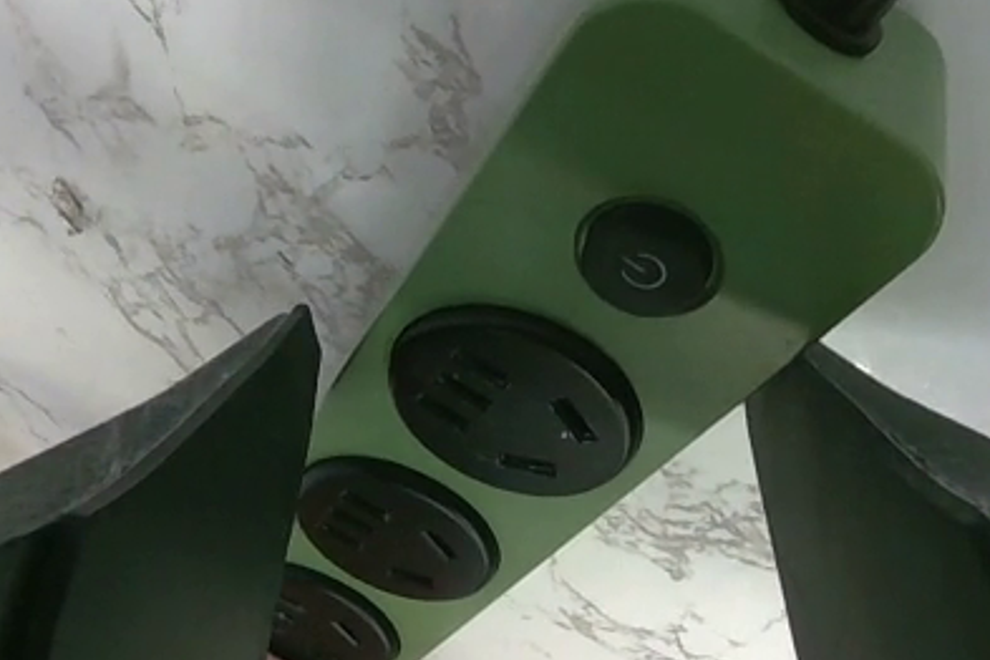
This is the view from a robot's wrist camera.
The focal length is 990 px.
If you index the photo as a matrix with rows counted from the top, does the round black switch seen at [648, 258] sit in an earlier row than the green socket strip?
no
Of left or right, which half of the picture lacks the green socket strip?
left
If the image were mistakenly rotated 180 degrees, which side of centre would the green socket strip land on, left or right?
left
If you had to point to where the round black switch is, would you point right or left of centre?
right
